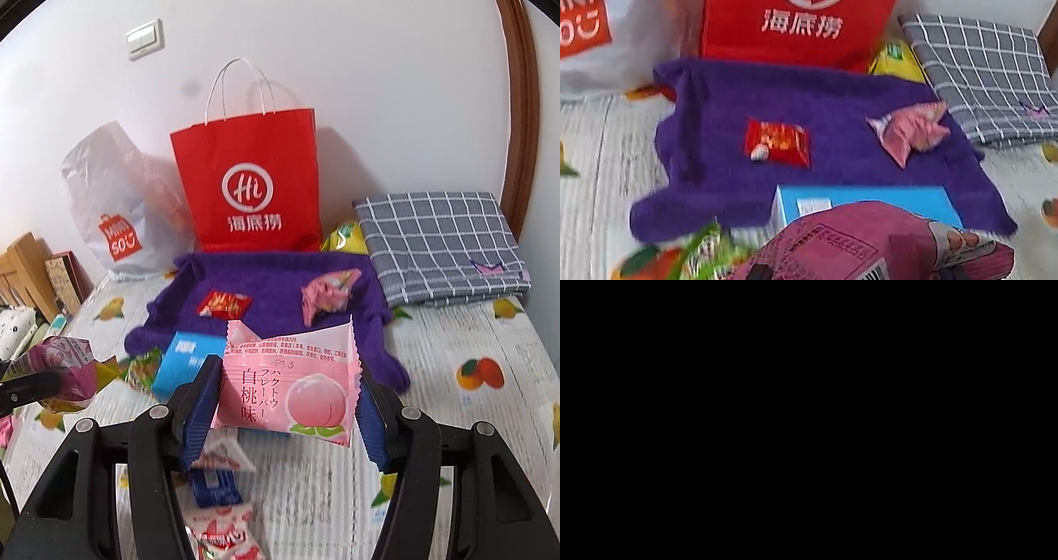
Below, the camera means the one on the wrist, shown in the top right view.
From one end to the other, the small red packet near (x=777, y=143) is roughly 6.7 cm.
Edge to edge, the pink packet near (x=913, y=132) spans 7.2 cm.
The purple cloth near (x=815, y=144) sits 41.0 cm from the camera.
In the real scene, the small red packet near (x=777, y=143) and the purple cloth near (x=815, y=144) are separated by 6.0 cm, point to point.
